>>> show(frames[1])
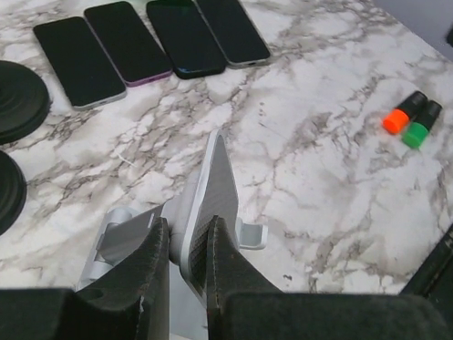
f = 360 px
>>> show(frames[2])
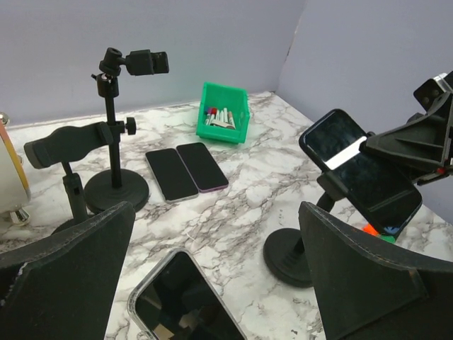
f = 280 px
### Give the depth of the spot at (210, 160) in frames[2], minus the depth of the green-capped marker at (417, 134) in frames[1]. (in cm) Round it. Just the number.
12

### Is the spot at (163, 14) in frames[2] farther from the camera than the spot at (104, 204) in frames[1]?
Yes

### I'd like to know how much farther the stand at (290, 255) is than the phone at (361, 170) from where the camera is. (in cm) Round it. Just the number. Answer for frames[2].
15

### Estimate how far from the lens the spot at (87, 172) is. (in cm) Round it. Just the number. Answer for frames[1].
38

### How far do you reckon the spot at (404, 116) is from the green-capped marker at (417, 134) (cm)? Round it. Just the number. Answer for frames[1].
3

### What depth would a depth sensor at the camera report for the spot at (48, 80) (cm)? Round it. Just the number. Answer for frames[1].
43

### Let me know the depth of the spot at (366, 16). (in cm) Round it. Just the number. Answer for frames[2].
71

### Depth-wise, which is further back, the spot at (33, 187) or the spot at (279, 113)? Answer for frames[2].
spot at (279, 113)

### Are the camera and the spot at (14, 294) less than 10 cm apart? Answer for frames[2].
Yes

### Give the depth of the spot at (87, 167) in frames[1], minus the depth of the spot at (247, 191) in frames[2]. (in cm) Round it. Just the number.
-21

